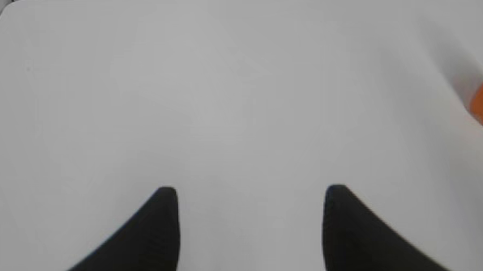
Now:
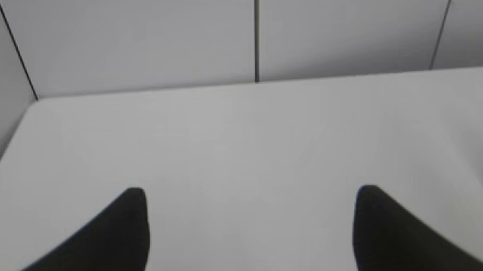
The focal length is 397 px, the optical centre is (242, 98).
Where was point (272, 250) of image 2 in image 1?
[246, 126]
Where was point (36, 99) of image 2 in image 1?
[11, 1]
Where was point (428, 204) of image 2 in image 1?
[390, 90]
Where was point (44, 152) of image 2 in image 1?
[23, 46]
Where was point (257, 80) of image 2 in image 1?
out of view
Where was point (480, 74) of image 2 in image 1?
out of view
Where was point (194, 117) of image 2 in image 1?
[173, 18]
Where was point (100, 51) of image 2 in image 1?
out of view
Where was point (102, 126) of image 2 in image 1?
[80, 24]
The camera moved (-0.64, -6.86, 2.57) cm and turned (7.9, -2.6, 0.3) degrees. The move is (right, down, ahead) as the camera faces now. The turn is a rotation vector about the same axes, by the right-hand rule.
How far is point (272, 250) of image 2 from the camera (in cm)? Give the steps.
In image 1: (246, 126)
Lens distortion: small
Without the rotation = (246, 126) rotated by (-7.9, 2.6, -0.3) degrees = (265, 182)
Parallax in y = 182 - 250 = -68 px
Pixels from centre = 182 - 98 = 84 px
Depth = (focal length · move down - pixels from centre · move ahead) / parallax = (397 · (-6.86) - 84 · 2.57) / (-68) = (-2723.42 - 215.88) / (-68) = -2939.3 / (-68) = 43.2 cm
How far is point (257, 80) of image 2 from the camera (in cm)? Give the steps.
In image 1: out of view, so can't triangulate
Depth by eye ≈ 74.6 cm
